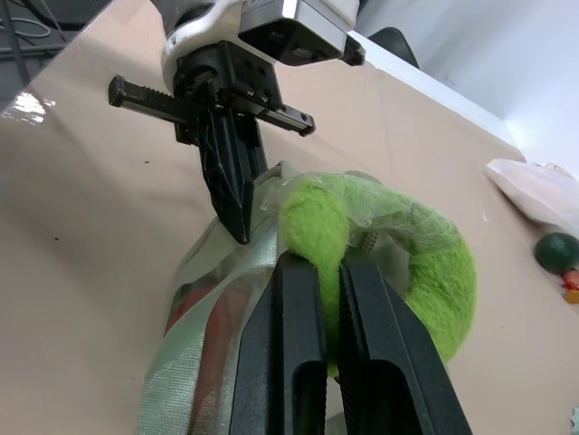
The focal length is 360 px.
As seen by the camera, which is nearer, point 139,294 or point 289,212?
point 289,212

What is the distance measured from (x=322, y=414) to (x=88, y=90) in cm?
34.1

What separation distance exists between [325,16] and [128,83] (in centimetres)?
9.9

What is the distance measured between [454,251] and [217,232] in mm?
132

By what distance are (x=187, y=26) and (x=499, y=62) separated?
911 millimetres

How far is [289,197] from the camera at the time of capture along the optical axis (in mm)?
86

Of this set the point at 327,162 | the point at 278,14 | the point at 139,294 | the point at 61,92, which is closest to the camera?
the point at 278,14

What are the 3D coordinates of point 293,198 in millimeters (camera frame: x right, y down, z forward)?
(2, -5, 85)

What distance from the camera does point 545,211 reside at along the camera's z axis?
51.6cm

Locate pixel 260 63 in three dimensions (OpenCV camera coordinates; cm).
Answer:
(-1.5, -8.7, 20.2)

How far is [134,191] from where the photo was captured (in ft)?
0.890

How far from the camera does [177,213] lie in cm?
27.6

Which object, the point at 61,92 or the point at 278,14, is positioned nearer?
the point at 278,14

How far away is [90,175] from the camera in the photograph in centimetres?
26.3

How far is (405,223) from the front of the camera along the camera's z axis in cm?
10.1

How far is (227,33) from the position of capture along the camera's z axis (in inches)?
7.21

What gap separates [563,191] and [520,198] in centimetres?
6.3

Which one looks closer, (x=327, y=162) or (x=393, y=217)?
(x=393, y=217)

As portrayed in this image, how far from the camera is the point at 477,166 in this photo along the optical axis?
2.046ft

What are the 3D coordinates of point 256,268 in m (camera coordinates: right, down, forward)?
(-0.010, 0.016, 0.116)

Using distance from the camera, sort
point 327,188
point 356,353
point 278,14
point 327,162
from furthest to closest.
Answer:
1. point 327,162
2. point 278,14
3. point 327,188
4. point 356,353

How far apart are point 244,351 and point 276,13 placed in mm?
144

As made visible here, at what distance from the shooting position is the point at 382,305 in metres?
0.070
